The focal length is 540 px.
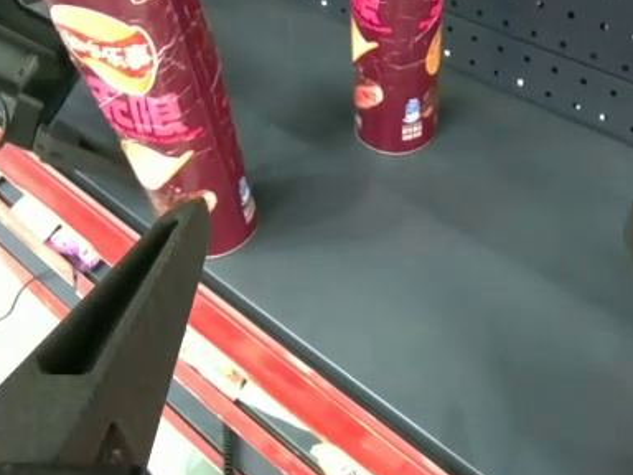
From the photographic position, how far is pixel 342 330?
0.33 meters

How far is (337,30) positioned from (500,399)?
395mm

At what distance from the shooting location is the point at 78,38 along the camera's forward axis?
0.23 m

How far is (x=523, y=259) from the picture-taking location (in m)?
0.35

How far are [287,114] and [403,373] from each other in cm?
25.0

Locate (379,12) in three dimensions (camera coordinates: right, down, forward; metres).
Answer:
(0.039, -0.137, 0.329)

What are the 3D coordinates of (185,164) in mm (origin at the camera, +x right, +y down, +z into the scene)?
(-67, -38, 290)

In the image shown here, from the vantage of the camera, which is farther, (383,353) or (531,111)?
(531,111)

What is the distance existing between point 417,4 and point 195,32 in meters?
0.15

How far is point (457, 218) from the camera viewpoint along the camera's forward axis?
37.7cm

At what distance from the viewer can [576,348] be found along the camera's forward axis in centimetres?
30.8

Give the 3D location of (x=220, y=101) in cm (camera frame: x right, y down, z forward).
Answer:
(-4.8, -6.8, 28.2)

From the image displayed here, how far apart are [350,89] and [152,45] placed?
26.7 centimetres

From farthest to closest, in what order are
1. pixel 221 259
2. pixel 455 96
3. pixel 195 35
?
pixel 455 96, pixel 221 259, pixel 195 35

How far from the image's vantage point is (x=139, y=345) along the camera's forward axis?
0.09m

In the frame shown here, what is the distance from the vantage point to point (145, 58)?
9.28 inches

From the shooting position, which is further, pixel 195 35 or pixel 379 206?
pixel 379 206

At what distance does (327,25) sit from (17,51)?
28.8 centimetres

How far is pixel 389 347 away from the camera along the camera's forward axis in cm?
31.8

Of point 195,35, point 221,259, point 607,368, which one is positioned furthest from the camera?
point 221,259

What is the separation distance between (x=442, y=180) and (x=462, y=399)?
0.556ft

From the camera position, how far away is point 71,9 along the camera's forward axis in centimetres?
21.9

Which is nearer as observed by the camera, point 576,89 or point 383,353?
point 383,353
